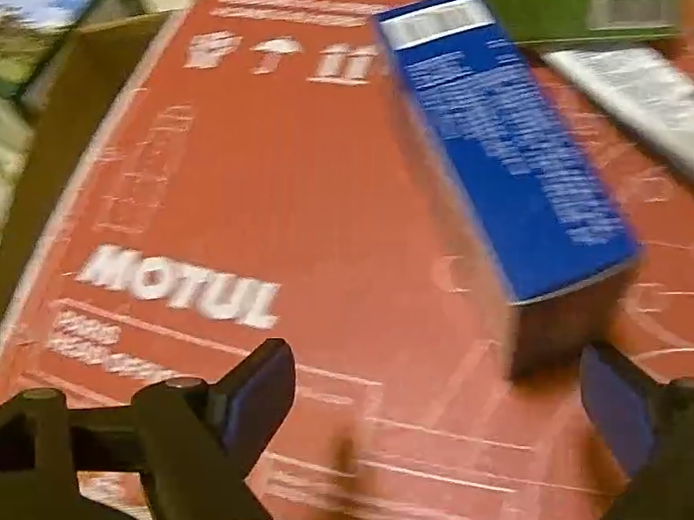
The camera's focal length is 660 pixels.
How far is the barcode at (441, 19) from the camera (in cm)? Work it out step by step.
Physical size ≈ 3.6 cm
Edge pixels: (386, 36), (485, 7)
Apparent size = sqrt((485 - 386)^2 + (36 - 7)^2) = 103 px
Distance from the camera = focal length * physical size / apparent size = 660 * 3.6 / 103 = 23.1 cm
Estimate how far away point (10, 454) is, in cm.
7.5
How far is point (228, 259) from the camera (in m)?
0.245
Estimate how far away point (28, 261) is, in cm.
45.8
